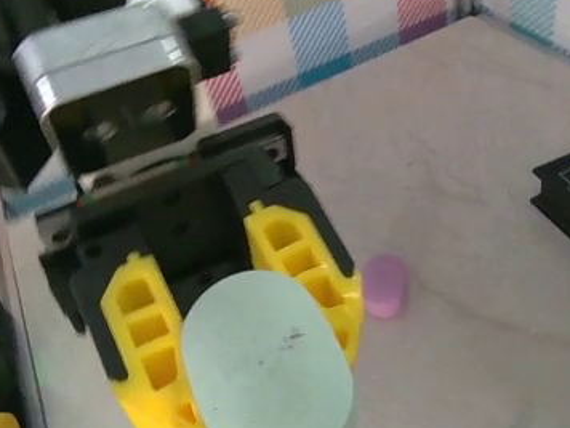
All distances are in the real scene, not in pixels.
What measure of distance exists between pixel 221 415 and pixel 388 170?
571 millimetres

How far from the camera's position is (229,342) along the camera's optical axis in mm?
170

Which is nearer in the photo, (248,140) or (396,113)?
(248,140)

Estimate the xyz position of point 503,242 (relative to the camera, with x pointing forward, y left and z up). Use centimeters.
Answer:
(59.7, -21.0, -2.8)

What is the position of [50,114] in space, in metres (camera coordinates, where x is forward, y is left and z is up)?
(0.163, 0.060, 0.026)

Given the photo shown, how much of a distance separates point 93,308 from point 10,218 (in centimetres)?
68.0

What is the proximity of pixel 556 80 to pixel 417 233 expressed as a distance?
304 millimetres

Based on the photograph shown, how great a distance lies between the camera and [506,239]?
600 mm

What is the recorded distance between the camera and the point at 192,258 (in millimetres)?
231

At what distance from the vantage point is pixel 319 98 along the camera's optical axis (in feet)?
2.749

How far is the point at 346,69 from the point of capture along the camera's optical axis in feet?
3.121

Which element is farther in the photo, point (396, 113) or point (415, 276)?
point (396, 113)

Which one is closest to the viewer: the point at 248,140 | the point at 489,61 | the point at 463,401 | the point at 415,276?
the point at 248,140

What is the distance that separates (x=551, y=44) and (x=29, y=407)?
774 mm

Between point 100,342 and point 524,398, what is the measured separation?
0.395 meters

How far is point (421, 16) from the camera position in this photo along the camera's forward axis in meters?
0.962

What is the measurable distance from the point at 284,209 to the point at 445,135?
563mm

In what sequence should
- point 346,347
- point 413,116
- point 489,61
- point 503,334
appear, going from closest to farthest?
point 346,347
point 503,334
point 413,116
point 489,61

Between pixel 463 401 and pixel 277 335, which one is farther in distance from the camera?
pixel 463 401

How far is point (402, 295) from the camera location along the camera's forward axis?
0.553m

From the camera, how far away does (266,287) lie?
0.584 ft

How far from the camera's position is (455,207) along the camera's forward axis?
2.111 feet

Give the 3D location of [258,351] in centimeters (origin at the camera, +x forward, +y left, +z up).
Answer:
(16.6, 0.7, -3.6)
